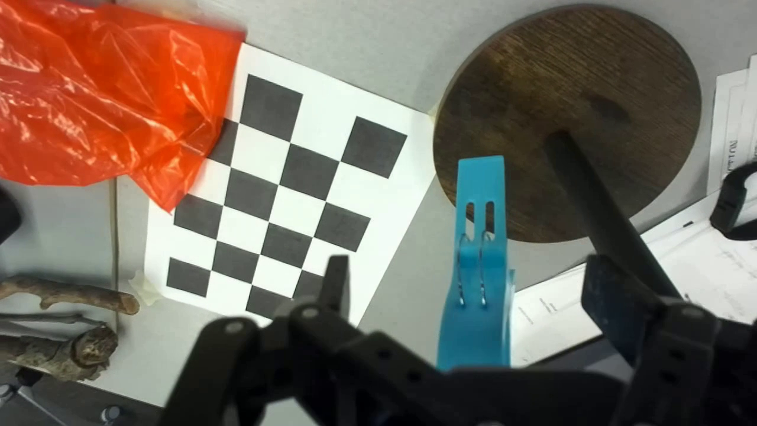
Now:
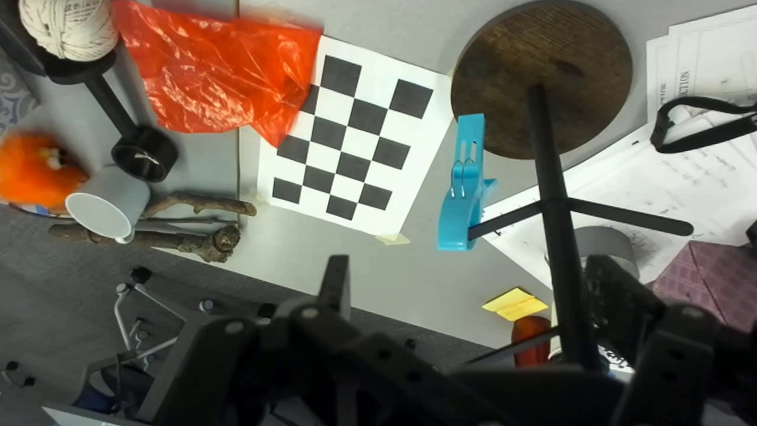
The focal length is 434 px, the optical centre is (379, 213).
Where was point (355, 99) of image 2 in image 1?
[291, 145]
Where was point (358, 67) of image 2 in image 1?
[297, 96]
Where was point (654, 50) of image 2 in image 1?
[727, 91]
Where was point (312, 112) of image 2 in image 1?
[227, 162]
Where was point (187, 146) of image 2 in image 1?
[37, 207]
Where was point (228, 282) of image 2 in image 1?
hidden
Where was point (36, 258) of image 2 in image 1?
out of view
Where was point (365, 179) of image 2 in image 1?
[304, 264]
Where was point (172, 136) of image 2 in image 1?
[12, 192]
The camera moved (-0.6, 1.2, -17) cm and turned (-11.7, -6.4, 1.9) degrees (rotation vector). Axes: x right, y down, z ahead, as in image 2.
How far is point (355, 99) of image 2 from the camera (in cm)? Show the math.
In image 1: (291, 145)
Lens distortion: small
Without the rotation = (291, 145) rotated by (11.7, 6.4, -1.9) degrees = (334, 54)
Shift in y = 54 - 99 = -45 px
Pixels from centre = 54 - 213 = -159 px
Depth = (focal length * move down - pixels from centre * move ahead) / shift = (434 * 1.2 - (-159) * (-17)) / (-45) = (520.8 - 2703) / (-45) = -2182.2 / (-45) = 48.5 cm
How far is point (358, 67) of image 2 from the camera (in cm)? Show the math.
In image 1: (297, 96)
Lens distortion: small
Without the rotation = (297, 96) rotated by (11.7, 6.4, -1.9) degrees = (336, -1)
Shift in y = -1 - 67 = -68 px
Pixels from centre = -1 - 213 = -214 px
Depth = (focal length * move down - pixels from centre * move ahead) / shift = (434 * 1.2 - (-214) * (-17)) / (-68) = (520.8 - 3638) / (-68) = -3117.2 / (-68) = 45.8 cm
